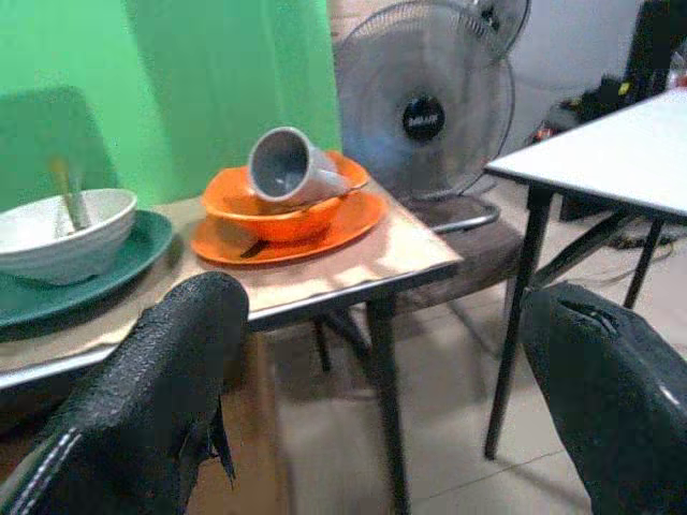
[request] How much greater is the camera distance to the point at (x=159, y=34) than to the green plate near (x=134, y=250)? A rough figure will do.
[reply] Roughly 8 cm.
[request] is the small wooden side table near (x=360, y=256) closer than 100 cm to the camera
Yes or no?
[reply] Yes.
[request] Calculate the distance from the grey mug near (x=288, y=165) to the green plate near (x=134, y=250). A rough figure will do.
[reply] Roughly 19 cm.
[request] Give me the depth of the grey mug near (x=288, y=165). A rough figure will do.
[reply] Roughly 49 cm.
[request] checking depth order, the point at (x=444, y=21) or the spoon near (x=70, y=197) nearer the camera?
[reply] The spoon near (x=70, y=197).
